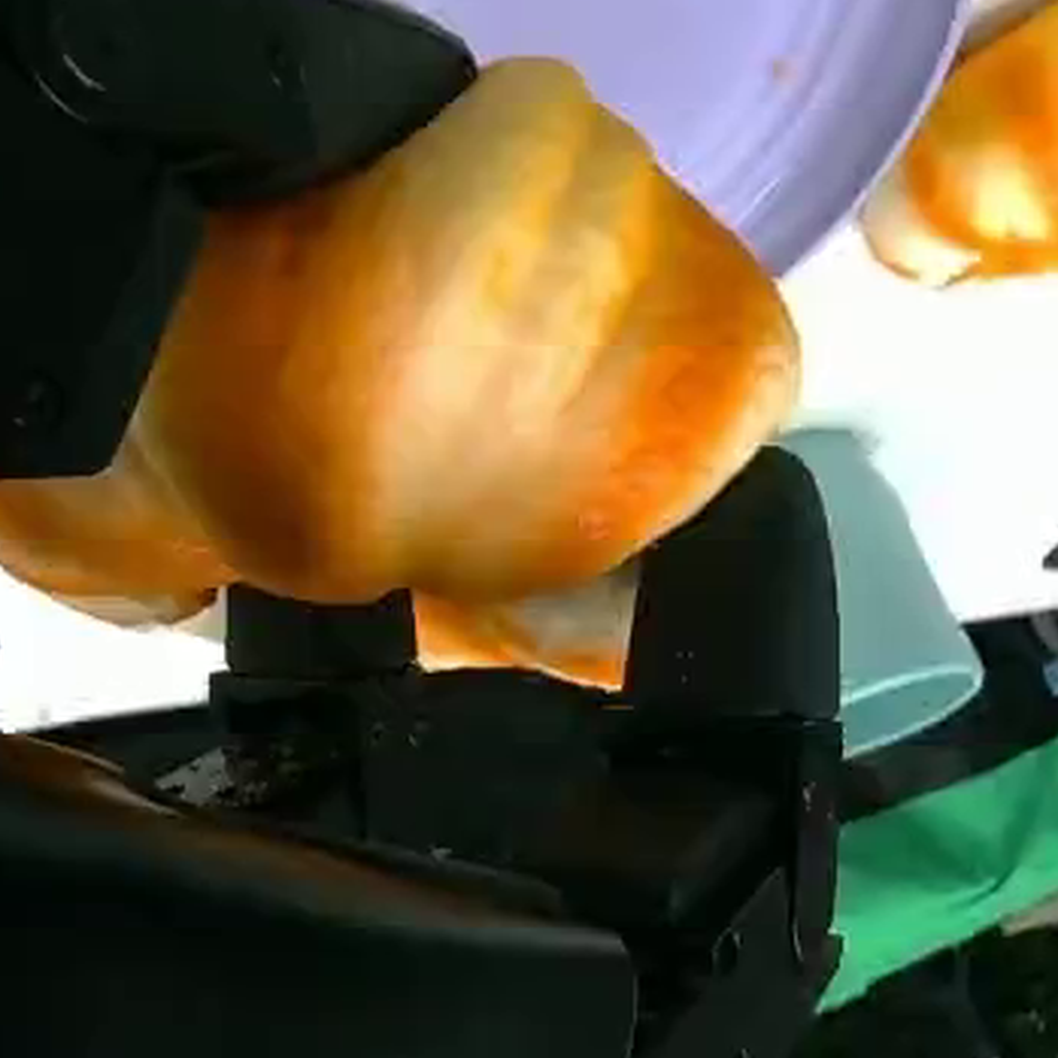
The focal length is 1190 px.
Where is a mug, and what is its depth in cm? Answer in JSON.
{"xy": [883, 619], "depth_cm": 36.3}
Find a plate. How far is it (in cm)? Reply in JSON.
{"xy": [689, 28], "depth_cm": 22.7}
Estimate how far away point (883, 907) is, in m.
0.937
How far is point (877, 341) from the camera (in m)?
0.354
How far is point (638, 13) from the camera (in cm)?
22.1
